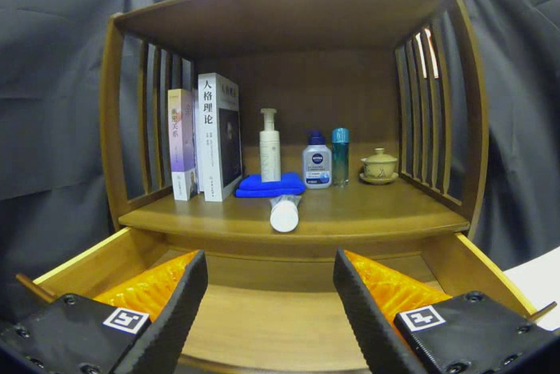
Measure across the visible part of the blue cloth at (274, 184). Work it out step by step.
True size: about 12.9 cm
Edge pixels: (236, 186), (303, 183)
Apparent size = sqrt((303 - 236)^2 + (186 - 183)^2) = 67 px
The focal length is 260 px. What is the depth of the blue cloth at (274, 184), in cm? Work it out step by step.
Depth = focal length * true size / apparent size = 260 * 12.9 / 67 = 50.1 cm
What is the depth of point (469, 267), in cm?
23.1
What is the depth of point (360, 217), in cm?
36.0
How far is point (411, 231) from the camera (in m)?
0.294
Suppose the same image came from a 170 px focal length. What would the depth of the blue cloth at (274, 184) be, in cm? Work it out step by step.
Depth = focal length * true size / apparent size = 170 * 12.9 / 67 = 32.7 cm
